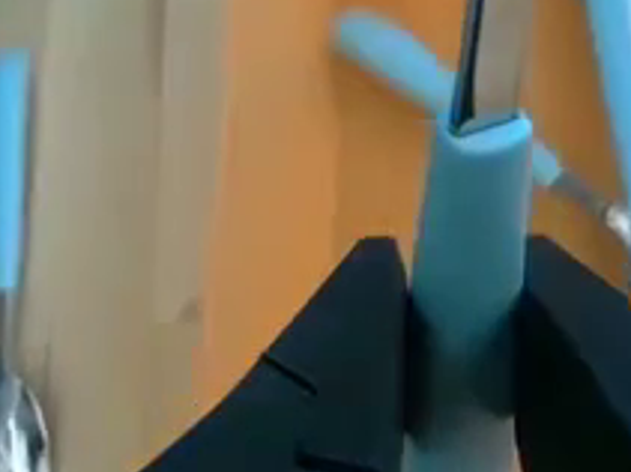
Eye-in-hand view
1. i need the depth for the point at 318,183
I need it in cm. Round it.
approx. 30 cm
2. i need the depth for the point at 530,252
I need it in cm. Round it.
approx. 10 cm
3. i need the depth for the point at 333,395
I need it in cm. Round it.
approx. 7 cm
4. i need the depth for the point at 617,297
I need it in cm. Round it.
approx. 9 cm
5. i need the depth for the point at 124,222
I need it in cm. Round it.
approx. 32 cm
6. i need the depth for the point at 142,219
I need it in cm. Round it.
approx. 32 cm
